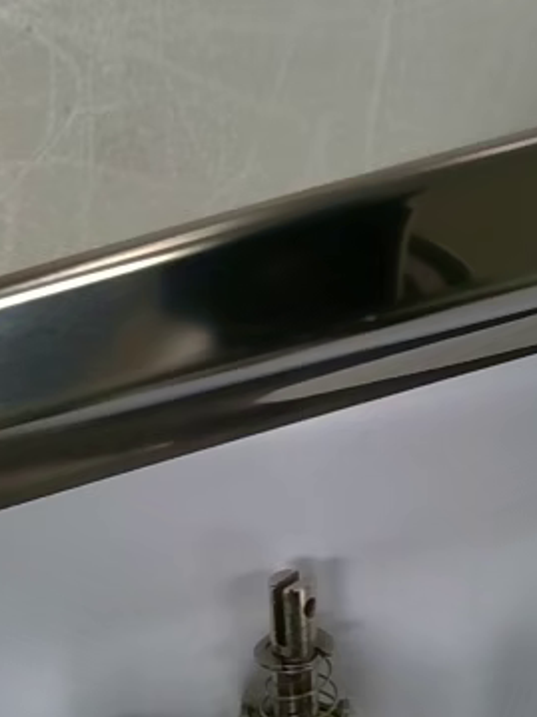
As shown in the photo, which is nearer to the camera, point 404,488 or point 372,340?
point 372,340

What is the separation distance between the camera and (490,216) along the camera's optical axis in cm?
6.2

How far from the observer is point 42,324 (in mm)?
66

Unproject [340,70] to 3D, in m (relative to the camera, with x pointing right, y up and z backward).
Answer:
(0.008, 0.032, -0.091)

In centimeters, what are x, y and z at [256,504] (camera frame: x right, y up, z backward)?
(-0.1, -1.8, -9.8)

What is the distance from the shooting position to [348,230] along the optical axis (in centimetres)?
6.3

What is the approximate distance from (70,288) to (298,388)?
3.5 cm

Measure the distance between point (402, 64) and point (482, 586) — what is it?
0.214 ft

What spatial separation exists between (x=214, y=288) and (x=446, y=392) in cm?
4.1

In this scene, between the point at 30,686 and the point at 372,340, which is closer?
the point at 372,340

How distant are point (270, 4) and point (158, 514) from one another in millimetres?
61

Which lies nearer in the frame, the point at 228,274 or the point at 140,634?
the point at 228,274

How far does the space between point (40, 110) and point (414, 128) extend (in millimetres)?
42

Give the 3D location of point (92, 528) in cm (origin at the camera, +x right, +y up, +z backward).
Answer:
(-2.2, -2.1, -9.9)

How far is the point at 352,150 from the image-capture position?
0.302 feet

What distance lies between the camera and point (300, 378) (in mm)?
90

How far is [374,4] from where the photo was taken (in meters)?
0.09

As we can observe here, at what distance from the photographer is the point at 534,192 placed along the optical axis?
0.06 metres

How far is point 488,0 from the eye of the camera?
0.291 feet

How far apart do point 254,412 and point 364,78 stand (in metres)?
0.04

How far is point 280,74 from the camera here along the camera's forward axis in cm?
9.1
